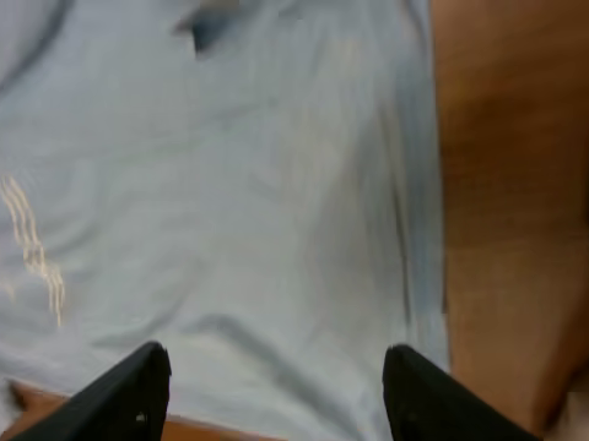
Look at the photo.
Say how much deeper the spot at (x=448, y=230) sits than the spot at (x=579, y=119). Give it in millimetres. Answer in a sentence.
How much farther the spot at (x=448, y=230) is than the spot at (x=579, y=119) from the camera: 33 millimeters.
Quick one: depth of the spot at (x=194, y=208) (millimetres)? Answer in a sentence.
From the viewpoint of this photo, the spot at (x=194, y=208) is 231 millimeters away.
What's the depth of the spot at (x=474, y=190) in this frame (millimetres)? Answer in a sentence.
The estimated depth of the spot at (x=474, y=190) from the camera is 179 millimeters.
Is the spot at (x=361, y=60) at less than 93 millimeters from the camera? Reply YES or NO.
NO
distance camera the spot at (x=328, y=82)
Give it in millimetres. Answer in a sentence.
From where the picture was taken, the spot at (x=328, y=82) is about 180 millimeters away.
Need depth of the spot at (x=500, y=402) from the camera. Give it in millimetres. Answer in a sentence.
From where the picture was taken, the spot at (x=500, y=402) is about 218 millimeters away.
